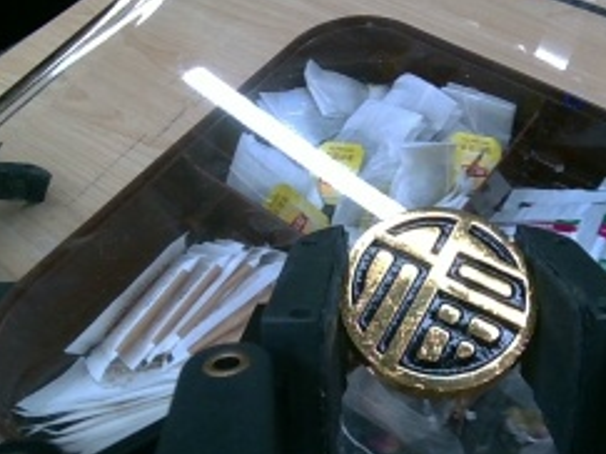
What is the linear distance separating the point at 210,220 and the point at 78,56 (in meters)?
0.21

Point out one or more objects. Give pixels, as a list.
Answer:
- clear lid [46,81]

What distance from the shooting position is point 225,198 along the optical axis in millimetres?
263

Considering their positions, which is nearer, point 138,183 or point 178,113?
point 138,183

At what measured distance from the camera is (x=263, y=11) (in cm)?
40.7

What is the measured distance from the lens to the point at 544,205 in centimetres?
24.7

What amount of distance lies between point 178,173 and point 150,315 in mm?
67

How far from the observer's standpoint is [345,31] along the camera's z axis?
293 millimetres

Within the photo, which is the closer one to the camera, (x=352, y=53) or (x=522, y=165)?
(x=522, y=165)

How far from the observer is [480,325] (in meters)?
0.08

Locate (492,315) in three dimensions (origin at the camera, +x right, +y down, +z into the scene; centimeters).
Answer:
(3.0, 1.4, 8.3)

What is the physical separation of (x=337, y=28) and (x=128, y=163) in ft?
0.50

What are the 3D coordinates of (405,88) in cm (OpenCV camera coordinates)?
(5.4, -7.2, 27.9)

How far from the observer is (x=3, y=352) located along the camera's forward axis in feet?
0.75

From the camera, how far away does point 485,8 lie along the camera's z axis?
37.0cm

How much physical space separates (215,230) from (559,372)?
22.6 cm

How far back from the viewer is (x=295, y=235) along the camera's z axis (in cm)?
24.4

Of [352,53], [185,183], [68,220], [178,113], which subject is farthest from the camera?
[178,113]
